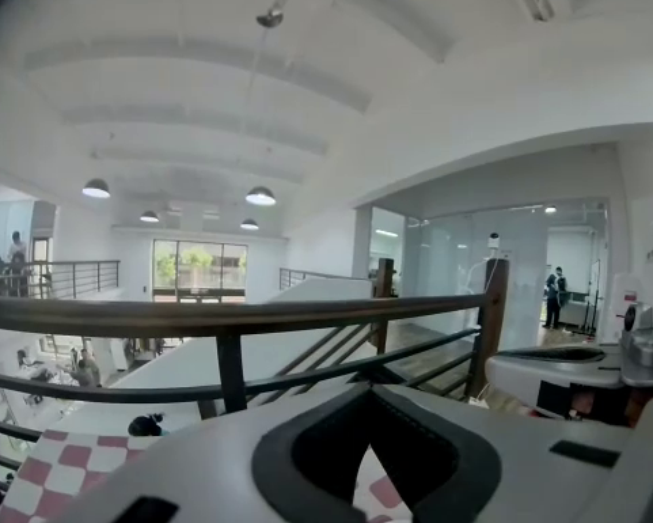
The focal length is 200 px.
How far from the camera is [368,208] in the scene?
358.7 centimetres

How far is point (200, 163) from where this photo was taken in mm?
4430

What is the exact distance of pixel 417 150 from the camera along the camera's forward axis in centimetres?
192.8

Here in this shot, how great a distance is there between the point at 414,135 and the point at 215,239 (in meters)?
5.646

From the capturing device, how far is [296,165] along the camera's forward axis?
186.01 inches

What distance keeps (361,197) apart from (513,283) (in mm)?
2694

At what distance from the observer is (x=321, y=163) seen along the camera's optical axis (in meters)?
4.407

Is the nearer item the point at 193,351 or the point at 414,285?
the point at 193,351

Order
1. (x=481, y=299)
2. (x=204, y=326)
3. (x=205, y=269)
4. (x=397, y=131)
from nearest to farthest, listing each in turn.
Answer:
(x=204, y=326), (x=481, y=299), (x=397, y=131), (x=205, y=269)

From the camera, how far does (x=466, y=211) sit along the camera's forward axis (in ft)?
9.984

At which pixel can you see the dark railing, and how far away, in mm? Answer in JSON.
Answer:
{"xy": [270, 313], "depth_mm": 506}

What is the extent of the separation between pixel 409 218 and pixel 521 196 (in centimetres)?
233.8

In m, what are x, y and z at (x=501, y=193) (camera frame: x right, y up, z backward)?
(2.180, 0.951, -2.006)

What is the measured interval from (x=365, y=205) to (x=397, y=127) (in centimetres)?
149.6

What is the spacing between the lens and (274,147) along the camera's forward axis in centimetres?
406.5

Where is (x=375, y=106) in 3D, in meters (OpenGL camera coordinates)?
(0.639, 2.382, -2.722)

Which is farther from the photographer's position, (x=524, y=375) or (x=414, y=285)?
(x=414, y=285)

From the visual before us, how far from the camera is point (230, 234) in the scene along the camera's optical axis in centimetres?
588.1
